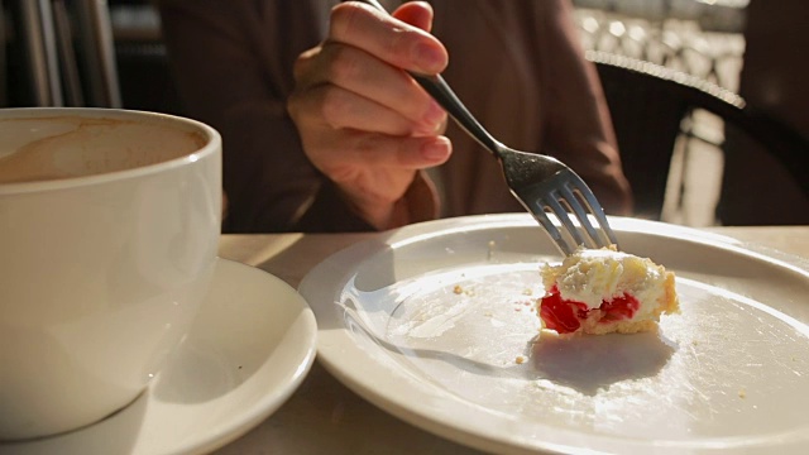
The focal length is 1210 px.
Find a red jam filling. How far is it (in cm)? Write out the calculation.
Location: (579, 311)
Edges: (540, 314), (640, 305)
Span in the image = √((640 − 540)² + (314 − 305)²) = 100 px
Actual span ≈ 3.1 cm
Distance = focal length × actual span ÷ span in the image = 1210 × 3.1 ÷ 100 = 37.5 cm
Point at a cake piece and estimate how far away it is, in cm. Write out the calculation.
Location: (606, 293)
Edges: (539, 301), (675, 291)
Span in the image = √((675 − 539)² + (301 − 291)²) = 136 px
Actual span ≈ 4.2 cm
Distance = focal length × actual span ÷ span in the image = 1210 × 4.2 ÷ 136 = 37.4 cm
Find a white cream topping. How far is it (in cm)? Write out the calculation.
Location: (607, 278)
Edges: (541, 272), (664, 283)
Span in the image = √((664 − 541)² + (283 − 272)²) = 123 px
Actual span ≈ 3.8 cm
Distance = focal length × actual span ÷ span in the image = 1210 × 3.8 ÷ 123 = 37.4 cm
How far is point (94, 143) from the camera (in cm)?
32.6
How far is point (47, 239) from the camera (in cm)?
26.8
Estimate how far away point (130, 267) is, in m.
0.28
